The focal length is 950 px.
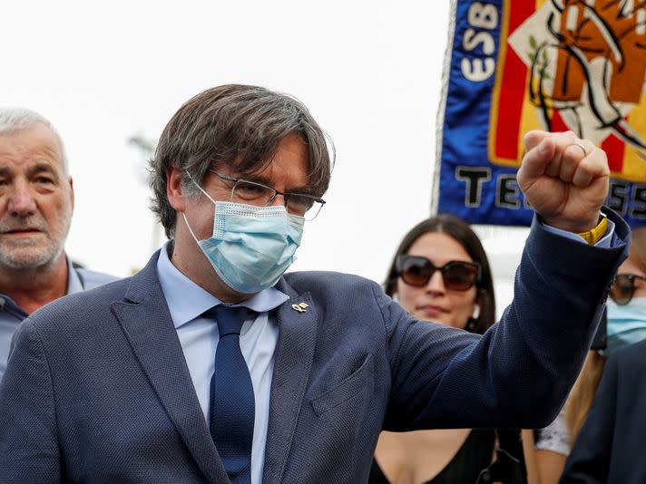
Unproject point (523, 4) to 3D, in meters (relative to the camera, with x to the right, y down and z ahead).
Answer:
(1.07, -1.27, 5.08)

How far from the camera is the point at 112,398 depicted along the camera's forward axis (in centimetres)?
221

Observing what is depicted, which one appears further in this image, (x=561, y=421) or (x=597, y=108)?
(x=597, y=108)

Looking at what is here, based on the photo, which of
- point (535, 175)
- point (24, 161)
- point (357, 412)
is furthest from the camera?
point (24, 161)

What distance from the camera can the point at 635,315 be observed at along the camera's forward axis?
4.53 m

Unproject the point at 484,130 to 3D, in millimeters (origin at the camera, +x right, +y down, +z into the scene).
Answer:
(862, -592, 5077)

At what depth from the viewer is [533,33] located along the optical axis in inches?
200

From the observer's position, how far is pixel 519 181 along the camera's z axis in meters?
2.00

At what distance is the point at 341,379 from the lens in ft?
7.70

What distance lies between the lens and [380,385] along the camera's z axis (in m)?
2.42

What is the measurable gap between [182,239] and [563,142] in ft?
3.67

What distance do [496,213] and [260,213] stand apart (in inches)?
115

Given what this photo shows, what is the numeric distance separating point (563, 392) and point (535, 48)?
3.28 metres

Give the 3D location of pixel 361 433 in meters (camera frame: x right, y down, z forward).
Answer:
(0.10, 0.47, 2.35)

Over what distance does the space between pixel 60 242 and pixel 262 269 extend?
163 cm

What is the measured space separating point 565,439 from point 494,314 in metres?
0.66

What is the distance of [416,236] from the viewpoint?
4642mm

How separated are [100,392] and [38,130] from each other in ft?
6.23

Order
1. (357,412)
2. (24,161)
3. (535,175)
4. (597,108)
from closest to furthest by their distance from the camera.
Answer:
(535,175) < (357,412) < (24,161) < (597,108)

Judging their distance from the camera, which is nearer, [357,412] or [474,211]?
[357,412]

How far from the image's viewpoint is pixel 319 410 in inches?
90.2

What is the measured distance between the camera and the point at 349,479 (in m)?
2.29
